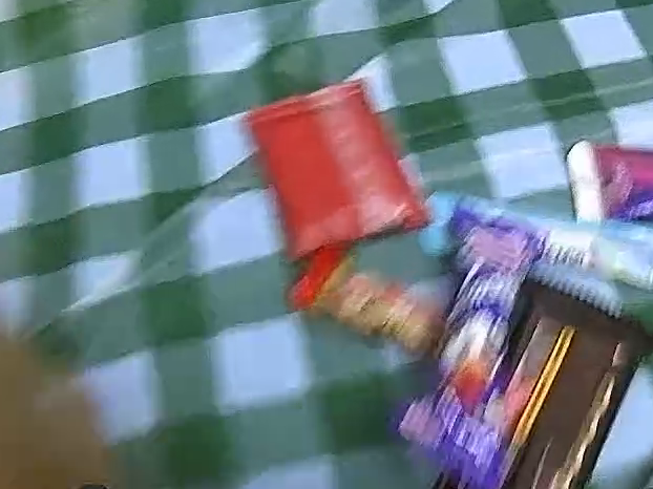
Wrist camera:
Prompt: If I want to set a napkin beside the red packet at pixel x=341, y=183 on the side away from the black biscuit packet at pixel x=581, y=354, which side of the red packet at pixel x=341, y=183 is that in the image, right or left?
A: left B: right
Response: A

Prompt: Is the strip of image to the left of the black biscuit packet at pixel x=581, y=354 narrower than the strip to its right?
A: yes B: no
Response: B

